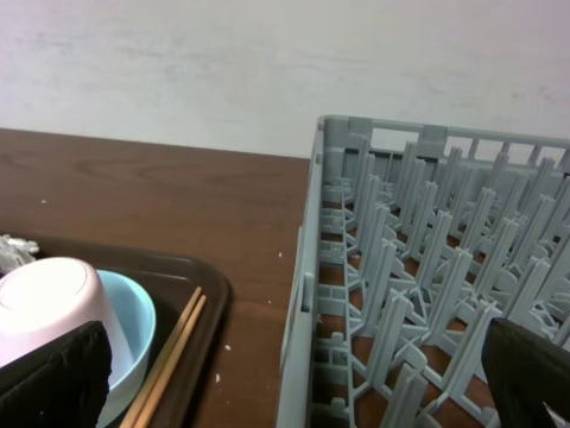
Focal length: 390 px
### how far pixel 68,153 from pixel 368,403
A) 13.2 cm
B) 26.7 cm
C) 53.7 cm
C)

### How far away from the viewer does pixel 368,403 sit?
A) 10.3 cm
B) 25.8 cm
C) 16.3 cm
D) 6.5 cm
B)

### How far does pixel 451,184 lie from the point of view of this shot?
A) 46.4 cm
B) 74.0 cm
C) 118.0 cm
A)

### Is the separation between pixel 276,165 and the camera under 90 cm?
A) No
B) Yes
B)

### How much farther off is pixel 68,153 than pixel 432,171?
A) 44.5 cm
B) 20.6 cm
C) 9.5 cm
C)

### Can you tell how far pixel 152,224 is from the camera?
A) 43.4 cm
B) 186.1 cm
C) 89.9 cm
A)

